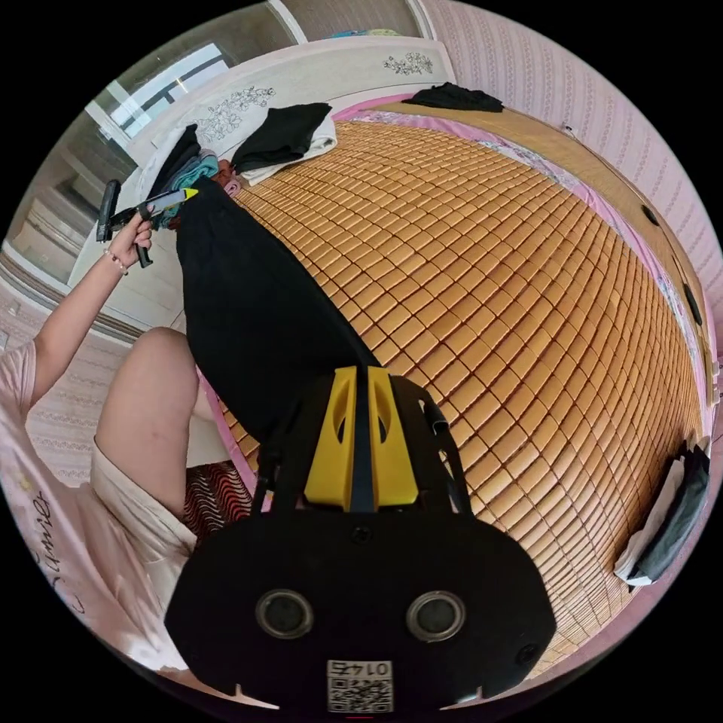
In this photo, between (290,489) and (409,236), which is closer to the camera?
(290,489)

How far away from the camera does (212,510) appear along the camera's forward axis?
279mm

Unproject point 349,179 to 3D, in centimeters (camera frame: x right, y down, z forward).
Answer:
(-2.7, -34.8, 29.5)

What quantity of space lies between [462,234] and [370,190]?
0.577 ft

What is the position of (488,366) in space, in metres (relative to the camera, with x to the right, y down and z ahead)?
(0.119, -0.003, 0.181)

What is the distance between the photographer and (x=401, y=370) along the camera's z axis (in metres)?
0.199

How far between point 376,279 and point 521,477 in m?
0.255

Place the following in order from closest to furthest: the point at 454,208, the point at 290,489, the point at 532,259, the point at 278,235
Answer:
the point at 290,489
the point at 532,259
the point at 454,208
the point at 278,235

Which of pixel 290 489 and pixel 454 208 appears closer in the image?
pixel 290 489

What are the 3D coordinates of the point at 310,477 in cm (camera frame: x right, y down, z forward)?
(-1.8, 3.5, 6.3)

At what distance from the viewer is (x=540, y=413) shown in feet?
0.514

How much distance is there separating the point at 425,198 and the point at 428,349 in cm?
24.6

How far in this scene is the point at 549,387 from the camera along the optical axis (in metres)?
0.161

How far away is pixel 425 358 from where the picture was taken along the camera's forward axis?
196 mm

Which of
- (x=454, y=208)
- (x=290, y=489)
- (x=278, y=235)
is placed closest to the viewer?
(x=290, y=489)

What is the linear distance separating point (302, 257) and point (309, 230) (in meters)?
0.054

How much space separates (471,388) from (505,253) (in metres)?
0.182

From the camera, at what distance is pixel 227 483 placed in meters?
0.352

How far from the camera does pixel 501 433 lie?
0.162 meters

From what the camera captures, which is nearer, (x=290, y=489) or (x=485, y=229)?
(x=290, y=489)

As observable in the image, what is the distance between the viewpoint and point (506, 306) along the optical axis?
19.2 cm

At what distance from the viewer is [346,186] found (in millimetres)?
290

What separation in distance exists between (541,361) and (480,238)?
17.0 centimetres
